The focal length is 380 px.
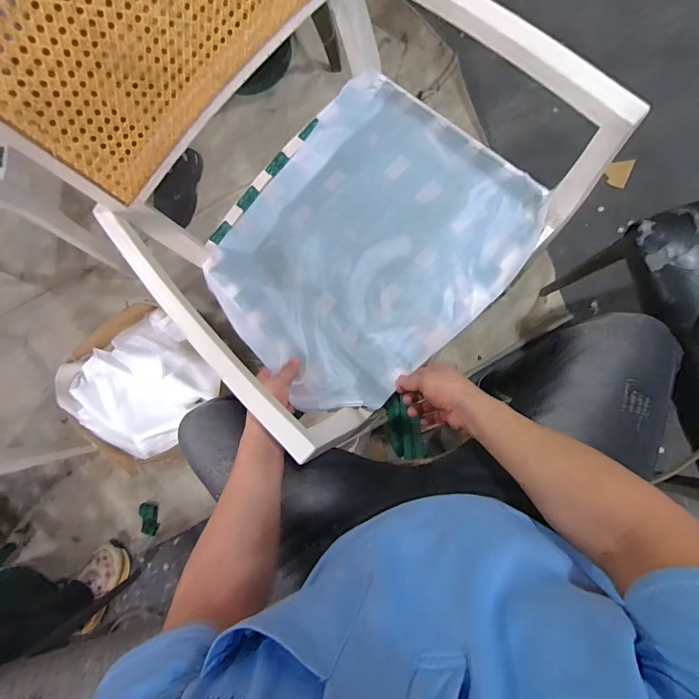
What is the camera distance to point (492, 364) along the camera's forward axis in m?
1.00

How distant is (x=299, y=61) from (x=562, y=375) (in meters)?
1.23

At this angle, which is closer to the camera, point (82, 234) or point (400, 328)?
point (400, 328)

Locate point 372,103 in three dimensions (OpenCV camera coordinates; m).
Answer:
(0.041, -0.443, 0.683)

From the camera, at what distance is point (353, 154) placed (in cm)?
68.6

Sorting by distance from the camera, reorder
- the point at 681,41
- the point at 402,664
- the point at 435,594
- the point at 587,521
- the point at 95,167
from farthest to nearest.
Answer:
1. the point at 681,41
2. the point at 95,167
3. the point at 587,521
4. the point at 435,594
5. the point at 402,664

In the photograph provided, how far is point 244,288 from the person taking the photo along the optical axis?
0.69m

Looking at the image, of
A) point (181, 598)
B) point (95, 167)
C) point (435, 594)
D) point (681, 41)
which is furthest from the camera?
point (681, 41)

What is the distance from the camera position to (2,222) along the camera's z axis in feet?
4.36

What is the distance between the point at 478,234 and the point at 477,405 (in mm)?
303

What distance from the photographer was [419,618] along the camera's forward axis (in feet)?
0.86

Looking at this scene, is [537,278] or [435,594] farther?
[537,278]

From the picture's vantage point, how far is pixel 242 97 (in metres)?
1.14

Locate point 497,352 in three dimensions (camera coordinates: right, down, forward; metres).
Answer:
(0.394, 0.007, 1.010)

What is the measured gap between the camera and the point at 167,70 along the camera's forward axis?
0.49 m

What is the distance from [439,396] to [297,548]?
0.28m

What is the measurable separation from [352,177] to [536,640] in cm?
67.4

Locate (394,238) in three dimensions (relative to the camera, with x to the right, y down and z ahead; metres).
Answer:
(0.080, -0.195, 0.667)

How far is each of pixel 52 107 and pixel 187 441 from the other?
46.4 cm

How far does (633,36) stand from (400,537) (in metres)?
1.39

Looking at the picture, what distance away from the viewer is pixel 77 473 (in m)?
1.22

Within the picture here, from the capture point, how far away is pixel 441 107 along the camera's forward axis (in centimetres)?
110.6
